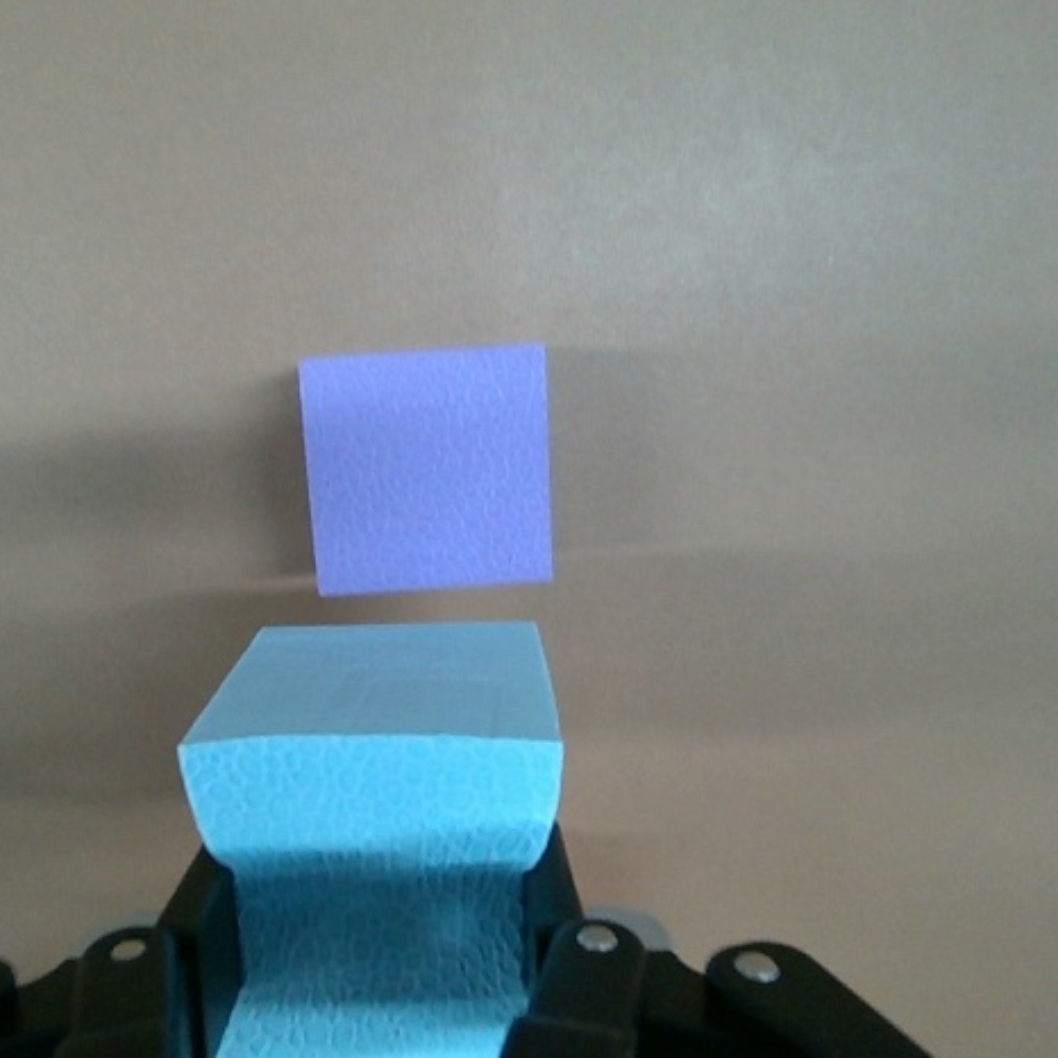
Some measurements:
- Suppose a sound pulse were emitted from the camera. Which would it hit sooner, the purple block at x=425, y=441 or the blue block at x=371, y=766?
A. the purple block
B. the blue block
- B
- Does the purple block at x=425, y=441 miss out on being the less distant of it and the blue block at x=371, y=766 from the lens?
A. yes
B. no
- A
